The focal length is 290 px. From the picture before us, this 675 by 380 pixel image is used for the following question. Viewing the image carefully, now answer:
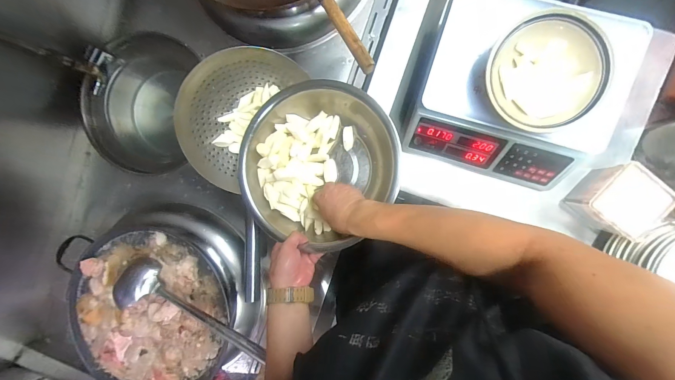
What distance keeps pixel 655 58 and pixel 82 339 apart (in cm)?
133.0

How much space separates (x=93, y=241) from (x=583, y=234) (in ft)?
3.558

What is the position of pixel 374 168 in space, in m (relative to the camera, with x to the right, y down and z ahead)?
(0.075, -0.045, 0.591)

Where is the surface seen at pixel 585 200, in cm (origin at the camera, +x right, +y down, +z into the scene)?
(49.2, 2.2, 56.9)

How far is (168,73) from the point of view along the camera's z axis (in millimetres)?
681

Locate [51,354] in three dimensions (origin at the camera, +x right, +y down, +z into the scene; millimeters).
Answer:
(-778, 447, 780)

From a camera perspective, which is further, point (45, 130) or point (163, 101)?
point (45, 130)

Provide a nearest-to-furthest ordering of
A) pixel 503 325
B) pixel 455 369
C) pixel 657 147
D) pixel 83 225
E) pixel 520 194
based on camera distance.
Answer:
1. pixel 455 369
2. pixel 503 325
3. pixel 657 147
4. pixel 83 225
5. pixel 520 194

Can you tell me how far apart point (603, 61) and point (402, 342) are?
53.6cm

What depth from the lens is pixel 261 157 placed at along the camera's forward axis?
60.3 centimetres

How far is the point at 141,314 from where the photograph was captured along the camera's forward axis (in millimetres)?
614

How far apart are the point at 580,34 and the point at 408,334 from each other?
535 mm

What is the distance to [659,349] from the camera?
178 millimetres

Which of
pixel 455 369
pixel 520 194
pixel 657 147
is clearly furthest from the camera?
pixel 520 194

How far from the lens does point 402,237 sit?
0.405 m

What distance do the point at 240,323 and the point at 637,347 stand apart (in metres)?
0.686

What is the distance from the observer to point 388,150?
52.3 centimetres

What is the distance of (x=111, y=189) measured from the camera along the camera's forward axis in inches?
28.07

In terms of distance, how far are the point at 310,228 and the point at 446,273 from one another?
0.289 m

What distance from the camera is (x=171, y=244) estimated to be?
1.992 ft

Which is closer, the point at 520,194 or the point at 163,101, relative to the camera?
the point at 163,101

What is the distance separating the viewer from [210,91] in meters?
0.569
